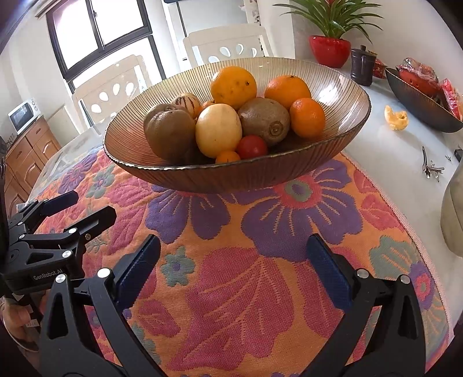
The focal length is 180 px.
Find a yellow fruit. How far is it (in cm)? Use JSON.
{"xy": [218, 130], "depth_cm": 15.2}
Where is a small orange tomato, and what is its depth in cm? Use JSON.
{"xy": [227, 156], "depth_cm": 15.3}
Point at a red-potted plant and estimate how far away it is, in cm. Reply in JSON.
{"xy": [330, 46], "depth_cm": 38.0}
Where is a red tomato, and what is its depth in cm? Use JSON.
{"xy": [251, 146], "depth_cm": 15.5}
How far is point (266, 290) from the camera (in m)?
0.098
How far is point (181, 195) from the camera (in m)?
0.161
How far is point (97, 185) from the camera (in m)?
0.205
